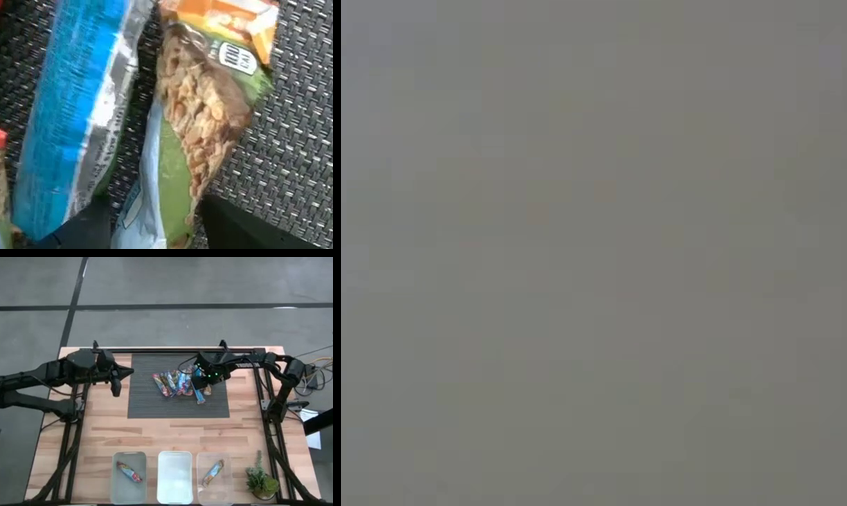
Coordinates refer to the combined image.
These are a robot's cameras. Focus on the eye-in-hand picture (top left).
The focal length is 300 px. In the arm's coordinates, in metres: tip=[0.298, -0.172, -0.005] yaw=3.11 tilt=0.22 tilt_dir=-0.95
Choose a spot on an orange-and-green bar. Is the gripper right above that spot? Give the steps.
Orange-and-green bar: at (196, 117)
Spot straight below the gripper: (163, 211)
Error right in the image ≈ 0.010 m
Error up in the image ≈ 0.035 m
Image right, in the arm's axes = (cos(yaw), sin(yaw)) = (cos(3.11), sin(3.11)) = (-1.000, 0.032)
Image up, in the arm's axes = (-sin(yaw), cos(yaw)) = (-0.032, -1.000)
Move = error right × image right + error up × image up = 0.010 × (-1.000, 0.032) + 0.035 × (-0.032, -1.000) = (-0.011, -0.035) m
Target = tip + move = (0.298, -0.172) + (-0.011, -0.035) = (0.287, -0.207) m
Distance to move = √((-0.011)² + (-0.035)²) = 0.037 m
Lined up (within 0.02 m)? 0.037 ≥ 0.02, so no
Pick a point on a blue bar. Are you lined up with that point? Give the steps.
Blue bar: at (79, 99)
Spot straight below the gripper: (163, 211)
Error right in the image ≈ -0.023 m
Error up in the image ≈ 0.040 m
Image right, in the arm's axes = (cos(yaw), sin(yaw)) = (cos(3.11), sin(3.11)) = (-1.000, 0.032)
Image up, in the arm's axes = (-sin(yaw), cos(yaw)) = (-0.032, -1.000)
Move = error right × image right + error up × image up = -0.023 × (-1.000, 0.032) + 0.040 × (-0.032, -1.000) = (0.022, -0.041) m
Target = tip + move = (0.298, -0.172) + (0.022, -0.041) = (0.320, -0.213) m
Distance to move = √(0.022² + (-0.041)²) = 0.047 m
Lined up (within 0.02 m)? 0.047 ≥ 0.02, so no
